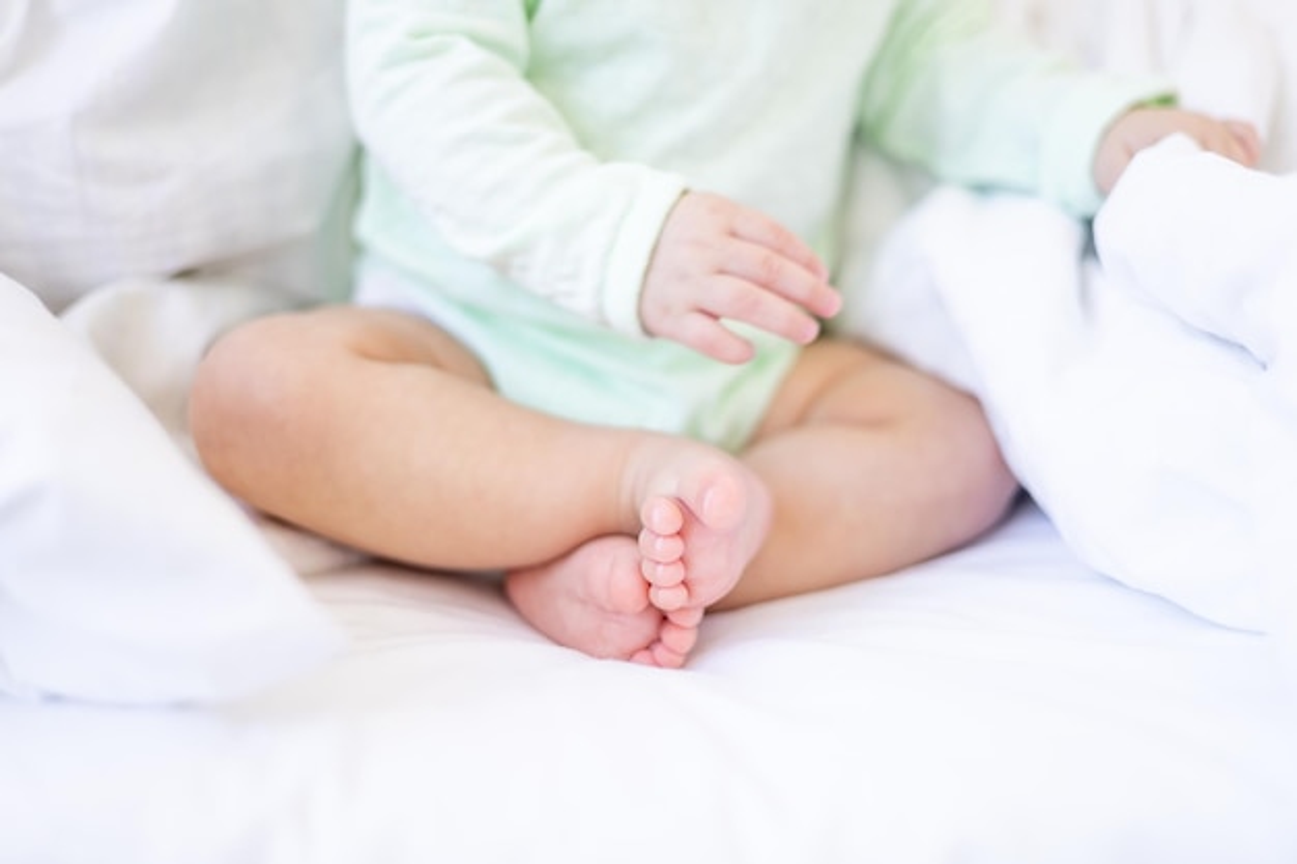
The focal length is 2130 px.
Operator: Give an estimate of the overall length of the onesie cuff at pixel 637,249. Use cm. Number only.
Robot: 5.7
